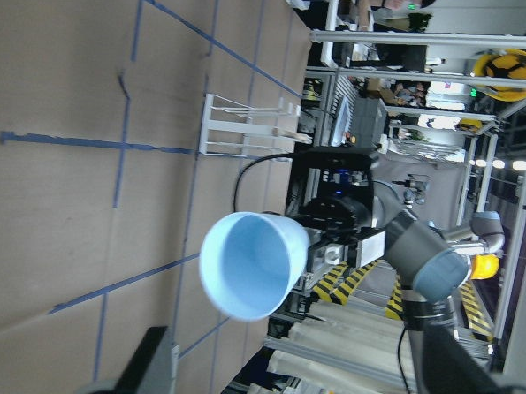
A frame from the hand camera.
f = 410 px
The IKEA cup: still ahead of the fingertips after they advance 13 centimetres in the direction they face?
Yes
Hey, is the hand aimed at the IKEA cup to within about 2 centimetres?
No
